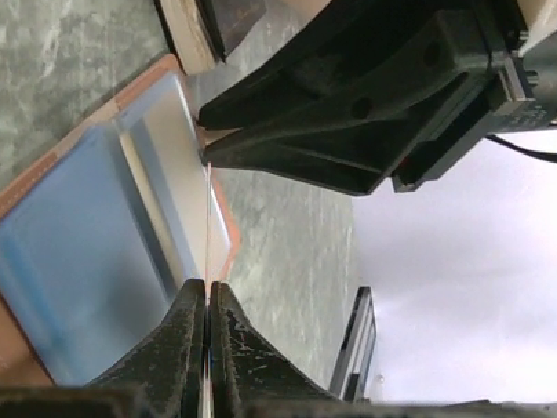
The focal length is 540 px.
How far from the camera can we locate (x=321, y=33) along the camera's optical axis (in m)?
0.217

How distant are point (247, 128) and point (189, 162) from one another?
29 mm

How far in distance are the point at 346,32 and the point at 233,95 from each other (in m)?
0.055

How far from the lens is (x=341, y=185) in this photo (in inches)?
10.07

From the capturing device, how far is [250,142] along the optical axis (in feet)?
0.754

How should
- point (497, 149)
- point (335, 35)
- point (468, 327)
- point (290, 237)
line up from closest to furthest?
point (335, 35), point (290, 237), point (497, 149), point (468, 327)

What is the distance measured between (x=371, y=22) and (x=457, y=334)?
65.7cm

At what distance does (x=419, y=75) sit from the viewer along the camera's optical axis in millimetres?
184

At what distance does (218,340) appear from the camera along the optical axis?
0.334 ft

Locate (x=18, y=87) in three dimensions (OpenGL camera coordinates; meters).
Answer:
(-0.076, 0.036, -0.151)

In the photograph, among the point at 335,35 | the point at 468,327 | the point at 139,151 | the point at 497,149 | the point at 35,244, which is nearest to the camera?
the point at 35,244

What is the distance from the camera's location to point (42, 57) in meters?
0.162

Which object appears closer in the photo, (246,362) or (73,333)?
(246,362)

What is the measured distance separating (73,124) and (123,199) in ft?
0.097

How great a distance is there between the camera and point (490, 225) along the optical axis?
71.8 centimetres

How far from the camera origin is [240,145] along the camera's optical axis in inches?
9.13

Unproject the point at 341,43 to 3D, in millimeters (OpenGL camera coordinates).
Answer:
(24, 64, -217)

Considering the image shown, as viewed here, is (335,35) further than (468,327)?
No

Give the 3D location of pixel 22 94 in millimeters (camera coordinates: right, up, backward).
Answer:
(-75, 34, -152)

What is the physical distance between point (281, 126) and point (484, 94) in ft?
0.243

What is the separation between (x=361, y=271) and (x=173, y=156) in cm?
56.2

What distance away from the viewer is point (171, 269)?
207mm

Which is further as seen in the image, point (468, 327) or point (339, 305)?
point (468, 327)
